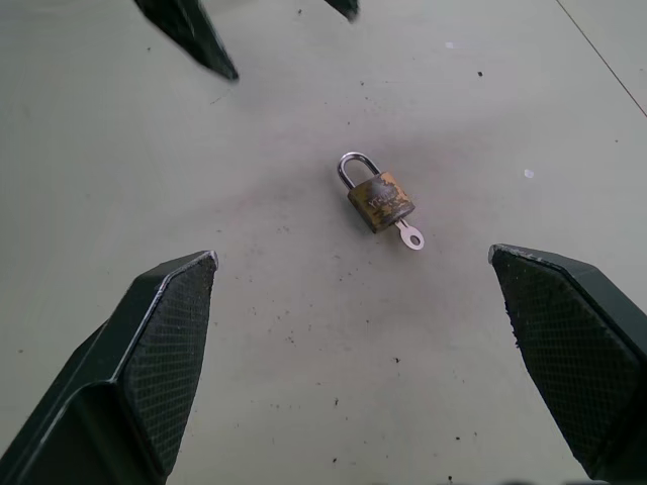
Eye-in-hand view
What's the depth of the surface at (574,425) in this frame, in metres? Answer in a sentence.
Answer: The distance from the camera to the surface at (574,425) is 0.07 metres.
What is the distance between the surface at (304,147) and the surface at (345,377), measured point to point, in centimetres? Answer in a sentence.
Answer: The actual distance between the surface at (304,147) and the surface at (345,377) is close to 12 centimetres.
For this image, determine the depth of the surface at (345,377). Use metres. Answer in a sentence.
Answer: From the lens, the surface at (345,377) is about 0.16 metres away.
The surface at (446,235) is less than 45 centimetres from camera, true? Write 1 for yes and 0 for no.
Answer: 1
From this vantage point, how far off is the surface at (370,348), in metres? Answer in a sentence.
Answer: Along the camera's viewing axis, the surface at (370,348) is 0.17 metres out.
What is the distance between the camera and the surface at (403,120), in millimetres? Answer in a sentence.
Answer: The surface at (403,120) sits 223 millimetres from the camera.
